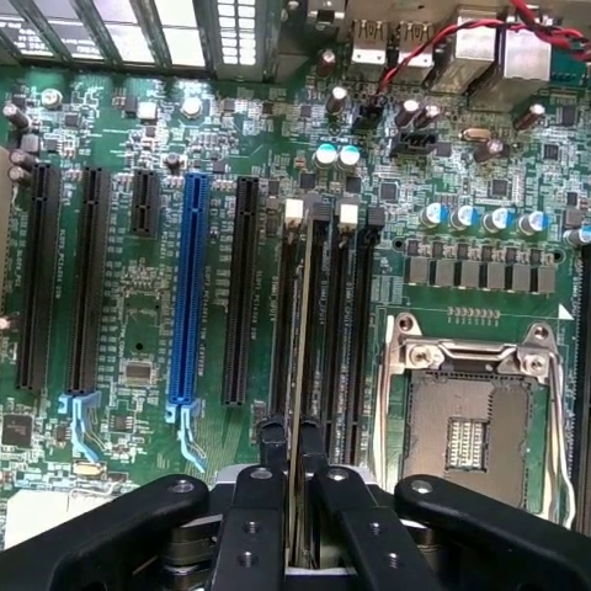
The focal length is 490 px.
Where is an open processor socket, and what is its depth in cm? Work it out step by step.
Position in the image: (467, 424)
Edges: (375, 411), (564, 425)
Size in pixels = sqrt((564 - 375)^2 + (425 - 411)^2) = 190 px
Physical size: about 7.7 cm
Distance from the camera = focal length * physical size / size in pixels = 490 * 7.7 / 190 = 19.9 cm
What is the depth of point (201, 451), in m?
0.198
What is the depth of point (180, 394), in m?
0.191
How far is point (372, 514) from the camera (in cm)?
9.1
